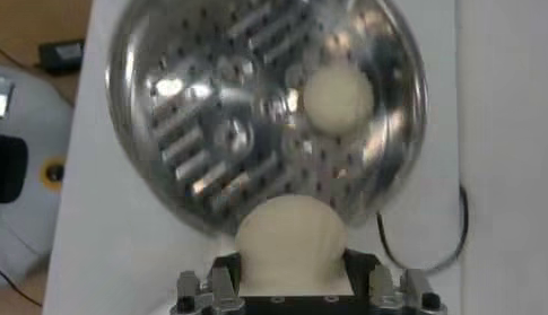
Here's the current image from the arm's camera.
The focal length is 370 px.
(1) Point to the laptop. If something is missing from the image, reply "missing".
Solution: missing
